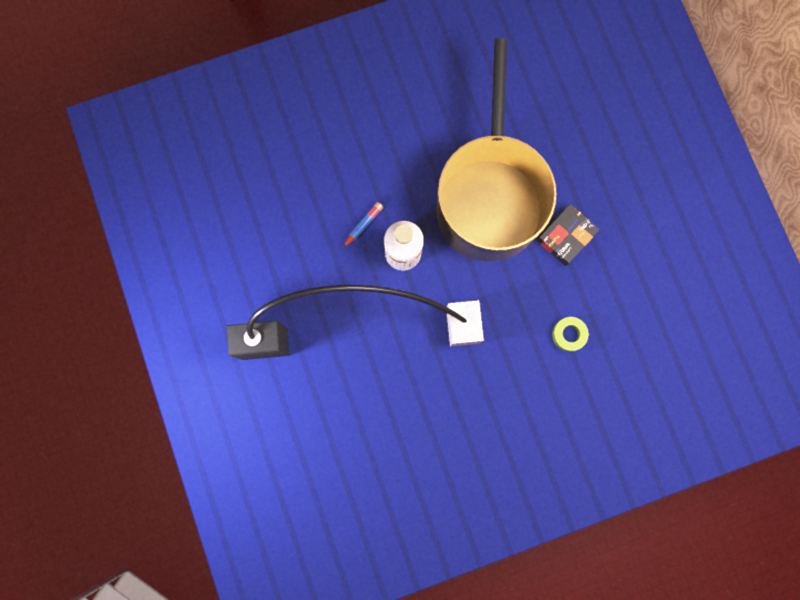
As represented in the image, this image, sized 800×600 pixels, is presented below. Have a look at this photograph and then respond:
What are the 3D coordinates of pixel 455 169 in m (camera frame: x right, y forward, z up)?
(0.102, 1.345, 0.239)

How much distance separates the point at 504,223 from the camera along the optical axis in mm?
1351

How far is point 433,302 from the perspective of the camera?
1.216m

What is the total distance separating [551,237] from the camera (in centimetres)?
132.2

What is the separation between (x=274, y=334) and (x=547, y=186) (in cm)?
53.5

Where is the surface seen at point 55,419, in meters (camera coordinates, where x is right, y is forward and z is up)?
(-0.977, 2.083, -0.339)

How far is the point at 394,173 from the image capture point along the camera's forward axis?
136.8cm

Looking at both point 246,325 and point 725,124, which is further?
point 725,124

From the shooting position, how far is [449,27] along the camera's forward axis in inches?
55.57

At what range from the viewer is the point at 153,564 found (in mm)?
2027

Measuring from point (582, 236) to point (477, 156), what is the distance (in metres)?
0.239

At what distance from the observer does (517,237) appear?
1347 millimetres

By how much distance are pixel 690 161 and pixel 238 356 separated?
0.900 meters

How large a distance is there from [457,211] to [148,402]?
1.195m

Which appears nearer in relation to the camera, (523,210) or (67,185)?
(523,210)

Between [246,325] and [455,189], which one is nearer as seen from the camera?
[246,325]

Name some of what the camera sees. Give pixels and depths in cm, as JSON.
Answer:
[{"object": "box", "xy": [568, 235], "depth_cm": 132.3}, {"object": "marker", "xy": [363, 223], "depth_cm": 133.7}]

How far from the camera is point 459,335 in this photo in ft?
4.144
